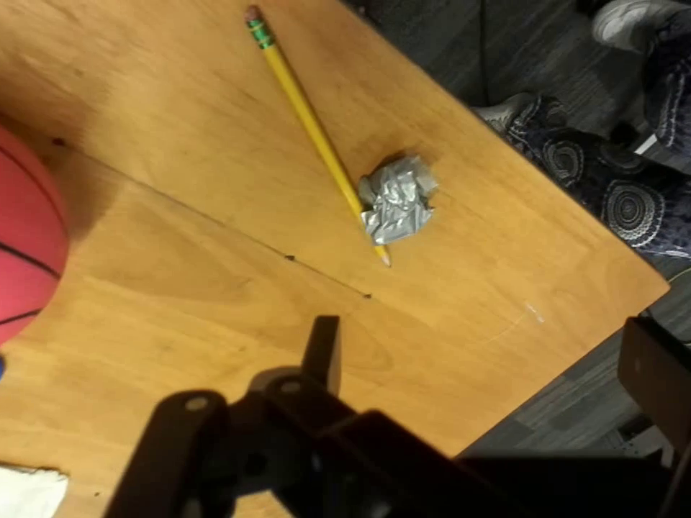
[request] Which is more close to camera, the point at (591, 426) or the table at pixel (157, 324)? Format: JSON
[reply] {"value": "table at pixel (157, 324)"}
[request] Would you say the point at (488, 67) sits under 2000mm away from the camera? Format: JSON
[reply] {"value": true}
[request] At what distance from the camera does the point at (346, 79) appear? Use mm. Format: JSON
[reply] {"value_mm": 285}
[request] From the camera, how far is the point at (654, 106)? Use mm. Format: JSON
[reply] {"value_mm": 743}
